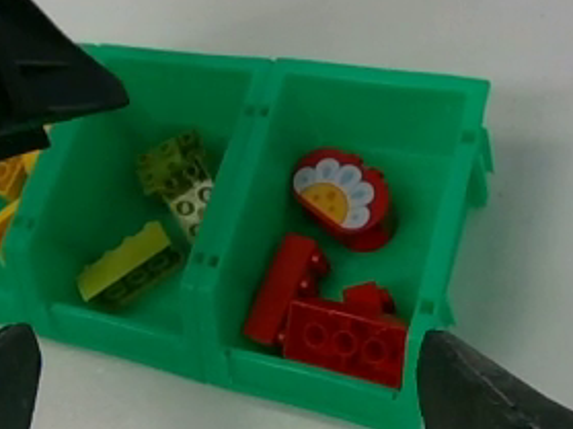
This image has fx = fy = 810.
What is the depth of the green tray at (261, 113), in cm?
46.1
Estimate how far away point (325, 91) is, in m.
0.437
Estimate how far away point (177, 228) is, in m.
0.518
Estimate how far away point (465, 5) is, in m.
0.515
